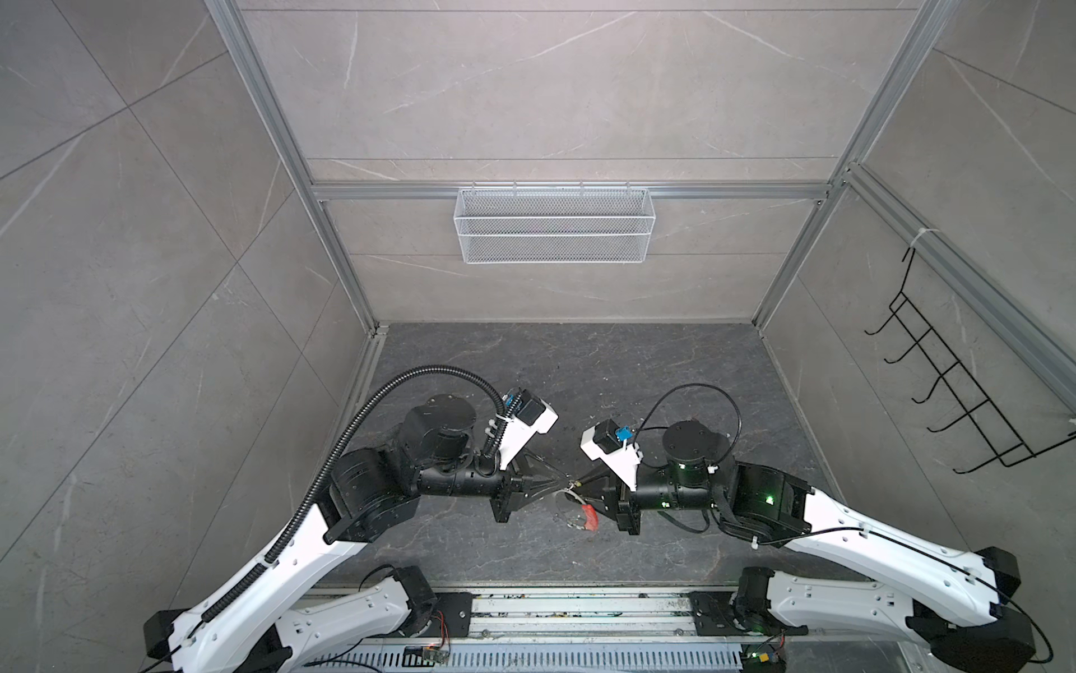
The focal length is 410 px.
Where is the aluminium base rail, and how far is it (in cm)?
(515, 630), 74.5 cm
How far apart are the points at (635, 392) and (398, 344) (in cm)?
68.4
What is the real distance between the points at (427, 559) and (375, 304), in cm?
74.9
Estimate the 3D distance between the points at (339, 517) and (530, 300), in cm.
88.3
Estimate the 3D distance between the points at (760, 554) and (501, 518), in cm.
63.2
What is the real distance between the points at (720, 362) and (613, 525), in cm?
56.3
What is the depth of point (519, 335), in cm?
121.0
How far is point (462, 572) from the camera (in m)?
0.801
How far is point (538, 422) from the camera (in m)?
0.485
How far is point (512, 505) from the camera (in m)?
0.467
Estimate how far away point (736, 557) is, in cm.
82.3
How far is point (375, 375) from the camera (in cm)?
111.5
